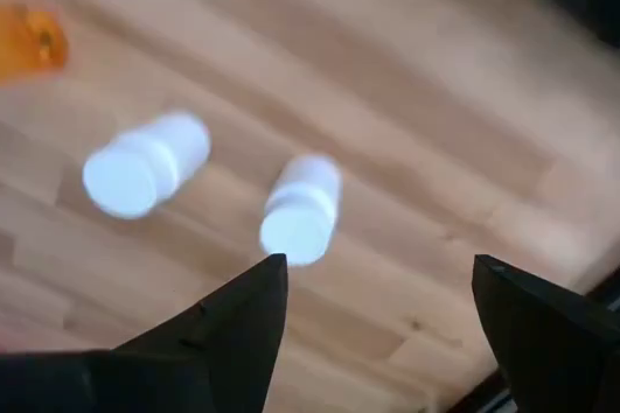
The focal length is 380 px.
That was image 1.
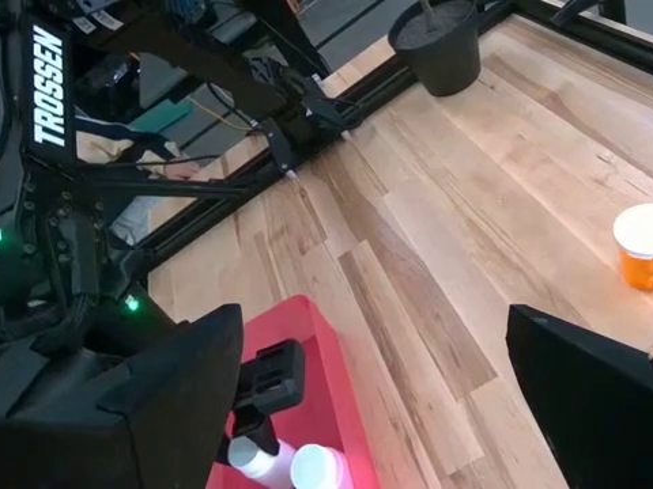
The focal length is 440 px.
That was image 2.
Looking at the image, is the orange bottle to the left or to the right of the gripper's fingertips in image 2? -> right
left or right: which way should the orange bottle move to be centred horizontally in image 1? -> right
